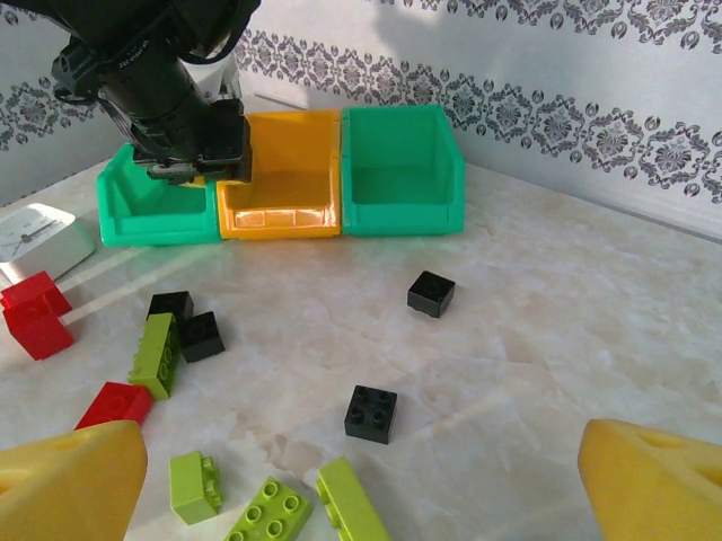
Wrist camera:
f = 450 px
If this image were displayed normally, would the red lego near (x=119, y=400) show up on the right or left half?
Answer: left
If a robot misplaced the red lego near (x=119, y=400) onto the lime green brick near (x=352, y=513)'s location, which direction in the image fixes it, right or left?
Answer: left
